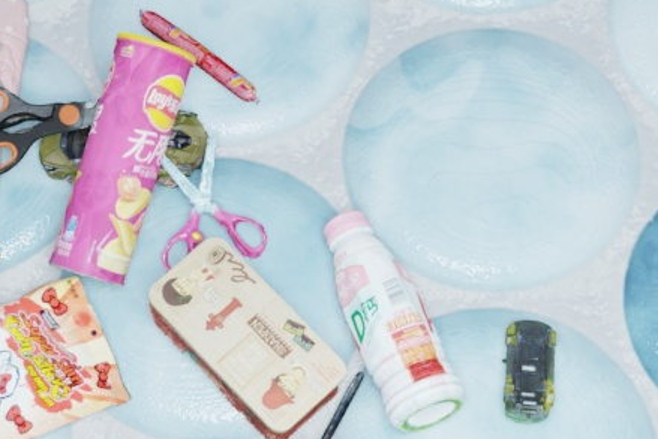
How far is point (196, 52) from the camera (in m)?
1.292
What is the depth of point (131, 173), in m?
1.162
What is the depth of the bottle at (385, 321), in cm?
117.4
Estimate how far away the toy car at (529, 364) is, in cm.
116.3
